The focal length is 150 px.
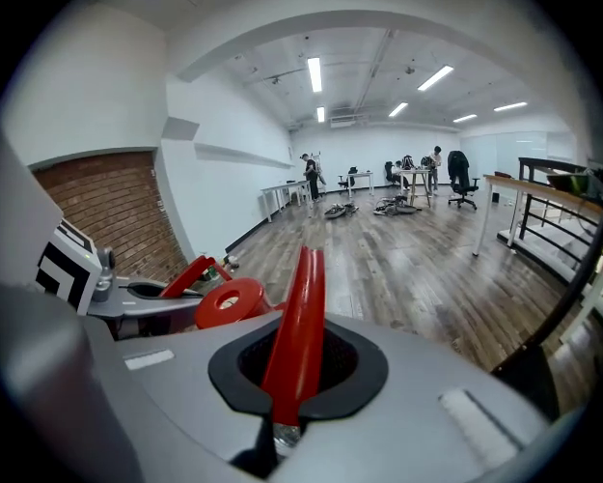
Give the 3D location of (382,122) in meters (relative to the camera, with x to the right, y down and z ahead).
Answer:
(3.165, -4.656, 4.240)

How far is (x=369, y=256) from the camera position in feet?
4.29

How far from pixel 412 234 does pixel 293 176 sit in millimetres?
5428

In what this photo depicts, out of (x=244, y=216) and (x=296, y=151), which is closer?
(x=244, y=216)

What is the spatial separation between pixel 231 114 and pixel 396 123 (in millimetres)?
5998

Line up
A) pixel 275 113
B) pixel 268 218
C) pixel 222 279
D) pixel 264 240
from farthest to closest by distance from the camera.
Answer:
pixel 275 113
pixel 268 218
pixel 264 240
pixel 222 279

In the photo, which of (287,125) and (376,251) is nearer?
(376,251)

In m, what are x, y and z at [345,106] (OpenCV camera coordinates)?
(1.559, -4.745, 3.866)

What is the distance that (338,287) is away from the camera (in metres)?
1.02

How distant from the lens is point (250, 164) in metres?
2.65

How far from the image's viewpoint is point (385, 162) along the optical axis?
197.89 inches

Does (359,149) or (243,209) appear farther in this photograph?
(359,149)

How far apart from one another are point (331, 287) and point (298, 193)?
3.89m

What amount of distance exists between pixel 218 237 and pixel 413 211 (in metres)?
3.04

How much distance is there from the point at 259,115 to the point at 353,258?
3.86m

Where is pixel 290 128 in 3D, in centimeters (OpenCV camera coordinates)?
(-44.2, -461.0, 504.1)

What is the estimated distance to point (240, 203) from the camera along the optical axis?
232.9 centimetres

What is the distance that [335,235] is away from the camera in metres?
1.90

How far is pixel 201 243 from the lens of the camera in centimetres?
129.6

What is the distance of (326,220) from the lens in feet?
8.42

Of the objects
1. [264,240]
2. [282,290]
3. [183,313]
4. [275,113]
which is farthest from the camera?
[275,113]

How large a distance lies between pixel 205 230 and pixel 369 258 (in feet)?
5.47

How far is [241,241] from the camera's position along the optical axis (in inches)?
89.88
